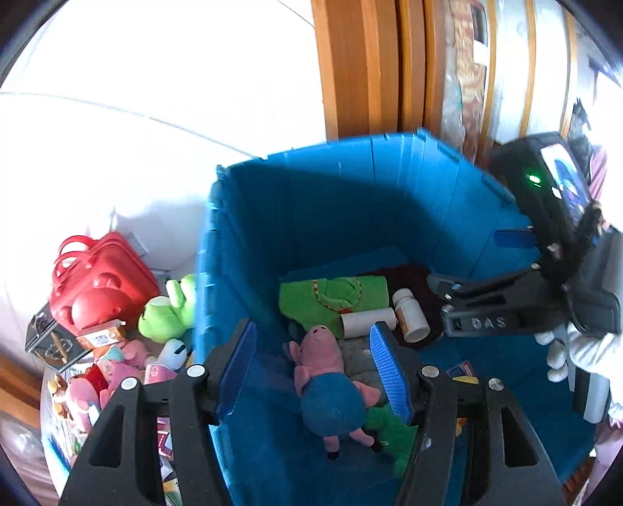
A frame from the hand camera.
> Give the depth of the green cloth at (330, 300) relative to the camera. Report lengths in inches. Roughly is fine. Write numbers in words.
seventeen inches
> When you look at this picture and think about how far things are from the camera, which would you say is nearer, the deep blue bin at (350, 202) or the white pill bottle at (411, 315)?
the white pill bottle
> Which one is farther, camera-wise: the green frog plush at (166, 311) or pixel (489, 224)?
the green frog plush at (166, 311)
